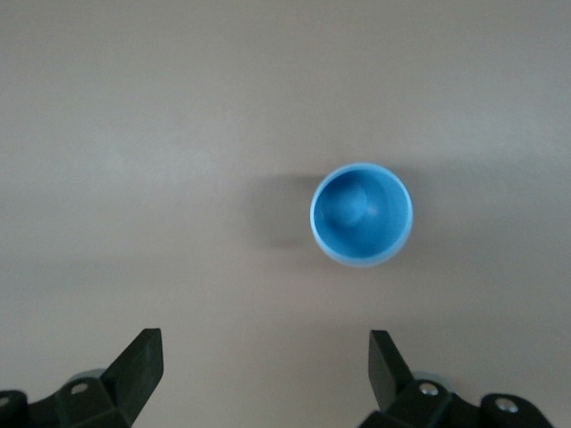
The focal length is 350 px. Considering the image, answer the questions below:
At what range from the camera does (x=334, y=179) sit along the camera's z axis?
0.356m

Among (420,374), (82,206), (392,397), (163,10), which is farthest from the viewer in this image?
(420,374)

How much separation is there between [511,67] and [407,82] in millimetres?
106

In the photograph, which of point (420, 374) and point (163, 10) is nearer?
point (163, 10)

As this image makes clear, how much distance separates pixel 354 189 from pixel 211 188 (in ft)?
0.485

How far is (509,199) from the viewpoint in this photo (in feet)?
1.208

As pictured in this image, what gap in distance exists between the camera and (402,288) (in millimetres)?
380

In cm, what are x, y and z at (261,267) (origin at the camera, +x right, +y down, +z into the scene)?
(-2.6, 5.7, 37.7)

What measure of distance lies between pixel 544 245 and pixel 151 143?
43.1 cm

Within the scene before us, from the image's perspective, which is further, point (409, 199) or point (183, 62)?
point (183, 62)

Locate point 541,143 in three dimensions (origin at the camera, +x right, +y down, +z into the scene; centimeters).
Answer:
(26.6, -7.3, 36.1)

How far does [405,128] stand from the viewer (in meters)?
0.360

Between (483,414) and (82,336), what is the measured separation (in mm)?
412

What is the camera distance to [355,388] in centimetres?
39.5

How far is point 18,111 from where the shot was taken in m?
0.356

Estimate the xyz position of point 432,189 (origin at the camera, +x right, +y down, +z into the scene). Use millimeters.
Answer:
(155, -25, 368)

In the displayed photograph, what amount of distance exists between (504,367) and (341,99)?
35.0 centimetres

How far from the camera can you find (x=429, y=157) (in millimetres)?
364

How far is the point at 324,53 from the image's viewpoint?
1.150ft

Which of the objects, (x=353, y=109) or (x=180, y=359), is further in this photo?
(x=180, y=359)

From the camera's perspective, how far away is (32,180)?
0.365 meters

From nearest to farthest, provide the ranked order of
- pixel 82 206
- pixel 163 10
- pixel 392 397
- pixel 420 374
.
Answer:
pixel 392 397, pixel 163 10, pixel 82 206, pixel 420 374

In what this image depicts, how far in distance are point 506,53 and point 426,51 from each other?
80 millimetres
